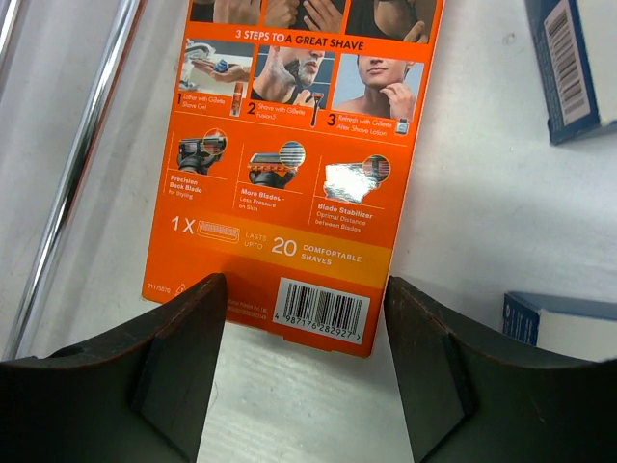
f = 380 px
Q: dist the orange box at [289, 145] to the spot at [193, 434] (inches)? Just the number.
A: 3.9
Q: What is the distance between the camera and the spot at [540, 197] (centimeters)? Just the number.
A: 14.7
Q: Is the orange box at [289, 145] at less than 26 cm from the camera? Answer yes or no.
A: Yes.
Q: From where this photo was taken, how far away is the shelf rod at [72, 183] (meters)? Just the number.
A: 0.184
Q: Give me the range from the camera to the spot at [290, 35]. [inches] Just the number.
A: 5.4
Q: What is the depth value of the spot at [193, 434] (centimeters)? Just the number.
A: 10.8
